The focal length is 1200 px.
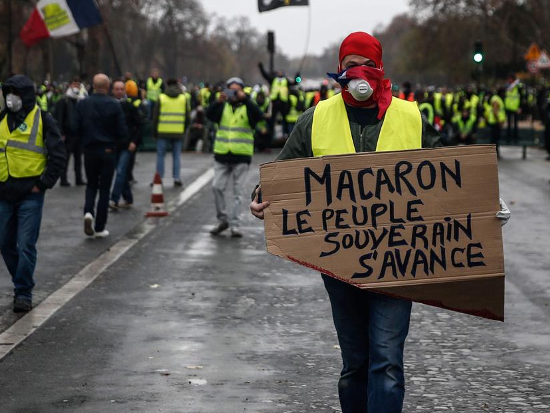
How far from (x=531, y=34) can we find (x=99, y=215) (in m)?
60.9

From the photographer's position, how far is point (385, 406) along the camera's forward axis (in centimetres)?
464

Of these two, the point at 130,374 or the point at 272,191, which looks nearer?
the point at 272,191

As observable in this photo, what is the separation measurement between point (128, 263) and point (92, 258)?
0.49 m

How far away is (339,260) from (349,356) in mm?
397

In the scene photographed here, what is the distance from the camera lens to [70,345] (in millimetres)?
7618

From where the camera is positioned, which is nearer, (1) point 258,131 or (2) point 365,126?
(2) point 365,126

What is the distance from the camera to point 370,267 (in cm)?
480

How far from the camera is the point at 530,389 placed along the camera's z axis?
258 inches

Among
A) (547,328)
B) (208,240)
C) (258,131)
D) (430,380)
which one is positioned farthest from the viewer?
(258,131)

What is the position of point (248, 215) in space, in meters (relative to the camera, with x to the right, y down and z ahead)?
(-0.35, 0.12, 16.09)

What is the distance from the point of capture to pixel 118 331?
8093 mm

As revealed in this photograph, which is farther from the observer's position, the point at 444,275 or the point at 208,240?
the point at 208,240

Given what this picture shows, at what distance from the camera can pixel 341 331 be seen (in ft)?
15.9

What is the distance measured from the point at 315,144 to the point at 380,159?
0.93ft

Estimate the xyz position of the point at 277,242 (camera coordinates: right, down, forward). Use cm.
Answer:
(1, 15, 486)

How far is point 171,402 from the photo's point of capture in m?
6.20

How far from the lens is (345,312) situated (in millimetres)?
4841

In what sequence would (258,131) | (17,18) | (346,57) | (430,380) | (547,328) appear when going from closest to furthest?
(346,57)
(430,380)
(547,328)
(258,131)
(17,18)

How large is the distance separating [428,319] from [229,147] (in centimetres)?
542

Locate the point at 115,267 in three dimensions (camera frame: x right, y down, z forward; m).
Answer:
(-1.48, 0.56, 11.14)

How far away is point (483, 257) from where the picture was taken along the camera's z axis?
16.0 ft

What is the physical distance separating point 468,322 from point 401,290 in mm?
3953
